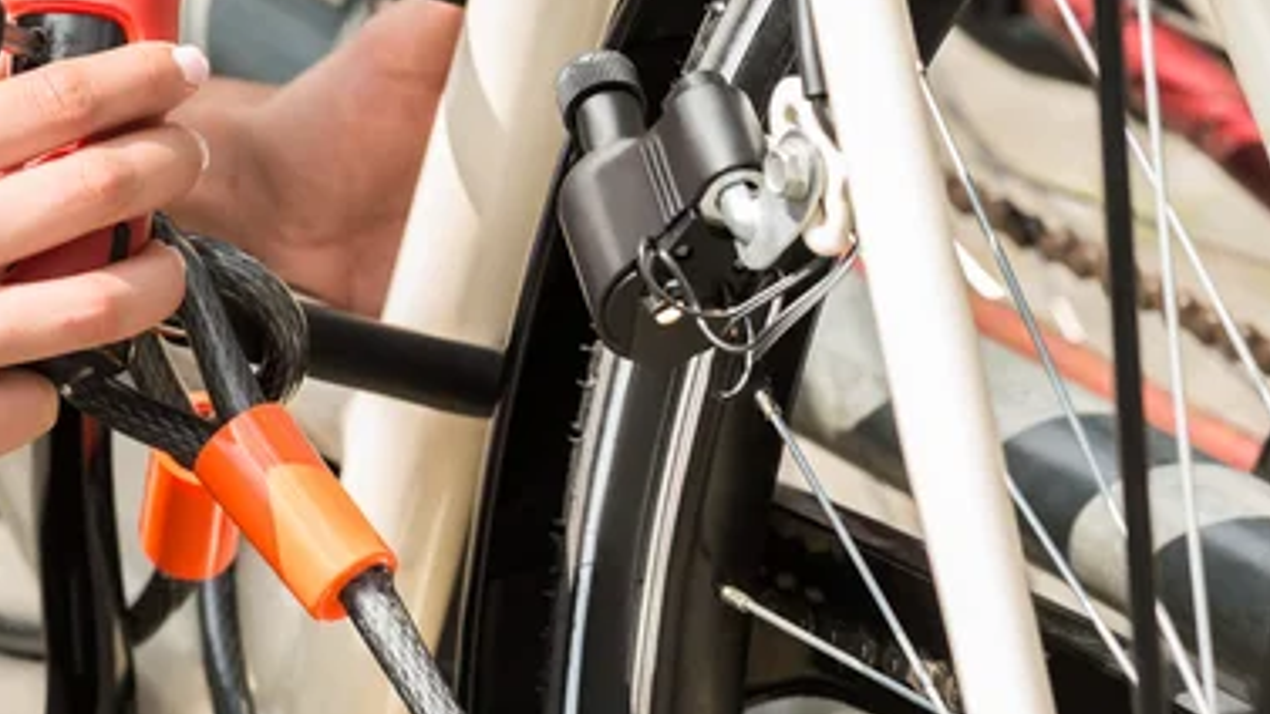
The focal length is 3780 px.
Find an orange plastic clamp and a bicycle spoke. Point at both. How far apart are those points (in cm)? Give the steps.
Orange plastic clamp: at (291, 506), depth ≈ 94.1 cm
Bicycle spoke: at (1167, 291), depth ≈ 93.8 cm
Gap across the image ≈ 22.4 cm
Depth gap = 94.1 - 93.8 = 0.3 cm
Straight-line distance = sqrt(gap across the image^2 + depth gap^2) = sqrt(22.4^2 + 0.3^2) = 22.4 cm
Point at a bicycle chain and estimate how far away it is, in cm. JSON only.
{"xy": [1147, 291], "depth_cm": 144.4}
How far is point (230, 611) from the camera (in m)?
1.167
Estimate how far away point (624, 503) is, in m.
1.051
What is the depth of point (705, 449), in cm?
104.3
